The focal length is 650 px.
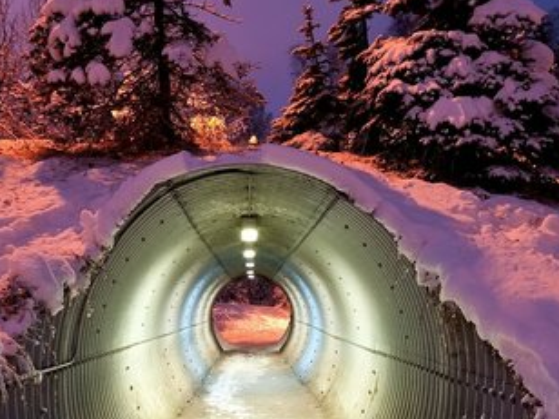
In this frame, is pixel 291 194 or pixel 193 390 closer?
pixel 291 194

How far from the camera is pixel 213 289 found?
19668 millimetres

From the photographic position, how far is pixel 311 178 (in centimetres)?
774

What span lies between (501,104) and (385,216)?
6.31 meters

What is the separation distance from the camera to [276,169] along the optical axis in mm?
7808

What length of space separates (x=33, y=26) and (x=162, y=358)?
22.6 feet

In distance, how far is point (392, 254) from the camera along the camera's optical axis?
291 inches

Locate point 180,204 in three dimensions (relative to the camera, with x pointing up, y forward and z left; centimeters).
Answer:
(6, 854, 131)

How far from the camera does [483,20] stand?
1251cm

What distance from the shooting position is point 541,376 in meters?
4.53

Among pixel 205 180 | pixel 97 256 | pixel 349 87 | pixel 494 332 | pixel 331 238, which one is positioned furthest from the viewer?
pixel 349 87

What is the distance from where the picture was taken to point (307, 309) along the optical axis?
17623mm

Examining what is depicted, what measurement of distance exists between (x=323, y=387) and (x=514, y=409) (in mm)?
8016

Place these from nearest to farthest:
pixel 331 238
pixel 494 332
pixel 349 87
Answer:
pixel 494 332, pixel 331 238, pixel 349 87

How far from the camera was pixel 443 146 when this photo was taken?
11868 millimetres

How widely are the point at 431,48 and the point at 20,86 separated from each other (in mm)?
8071

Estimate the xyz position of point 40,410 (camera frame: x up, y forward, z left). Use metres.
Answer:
(-1.86, 5.77, 2.21)

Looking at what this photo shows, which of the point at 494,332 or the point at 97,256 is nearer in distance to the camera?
the point at 494,332

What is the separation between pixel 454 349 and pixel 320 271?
6787 mm

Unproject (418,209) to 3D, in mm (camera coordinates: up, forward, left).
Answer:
(-11, 7316, -1542)

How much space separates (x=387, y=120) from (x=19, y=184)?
22.5ft

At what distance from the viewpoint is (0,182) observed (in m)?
9.76

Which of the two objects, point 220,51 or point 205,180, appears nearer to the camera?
point 205,180
